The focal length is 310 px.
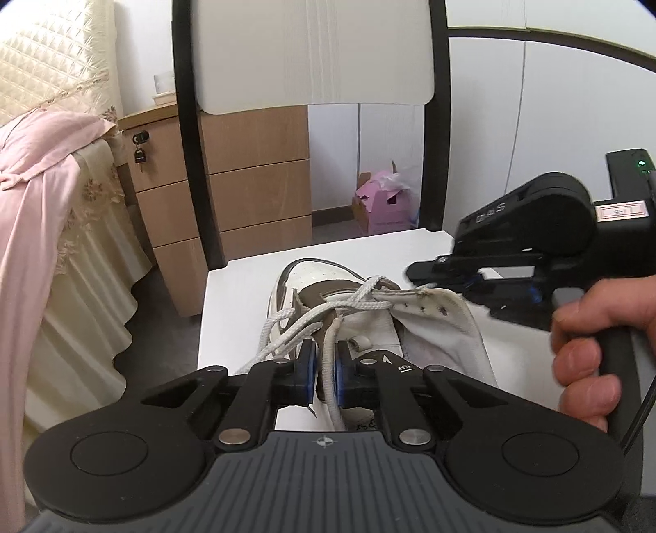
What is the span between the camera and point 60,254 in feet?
1.262

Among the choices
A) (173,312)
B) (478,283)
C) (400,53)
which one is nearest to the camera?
(478,283)

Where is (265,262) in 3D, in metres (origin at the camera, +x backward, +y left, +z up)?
(-0.381, 0.073, 0.015)

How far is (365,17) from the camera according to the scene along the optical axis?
273 millimetres

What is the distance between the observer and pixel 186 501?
0.040m

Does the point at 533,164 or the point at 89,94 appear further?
the point at 89,94

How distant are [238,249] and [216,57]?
521mm

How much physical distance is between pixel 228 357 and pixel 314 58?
0.332 metres

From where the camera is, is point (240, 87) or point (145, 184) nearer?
point (240, 87)

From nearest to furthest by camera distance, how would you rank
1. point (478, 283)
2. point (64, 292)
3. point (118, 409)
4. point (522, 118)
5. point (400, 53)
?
point (118, 409)
point (478, 283)
point (400, 53)
point (64, 292)
point (522, 118)

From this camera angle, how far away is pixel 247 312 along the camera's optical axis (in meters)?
0.308

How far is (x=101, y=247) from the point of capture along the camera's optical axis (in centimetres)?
55.1

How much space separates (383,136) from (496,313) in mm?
904

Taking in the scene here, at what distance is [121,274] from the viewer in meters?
0.659

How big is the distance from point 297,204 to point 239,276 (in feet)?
1.341

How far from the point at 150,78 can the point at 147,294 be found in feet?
2.449

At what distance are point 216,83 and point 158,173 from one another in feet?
1.221

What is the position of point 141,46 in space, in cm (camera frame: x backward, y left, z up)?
(-65.8, 59.7, 74.5)

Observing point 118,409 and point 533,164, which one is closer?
point 118,409

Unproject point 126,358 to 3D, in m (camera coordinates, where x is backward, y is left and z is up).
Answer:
(-0.723, 0.565, -0.239)

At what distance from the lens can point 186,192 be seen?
61.6 centimetres

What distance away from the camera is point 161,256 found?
67.7 centimetres

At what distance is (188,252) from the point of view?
0.699 m
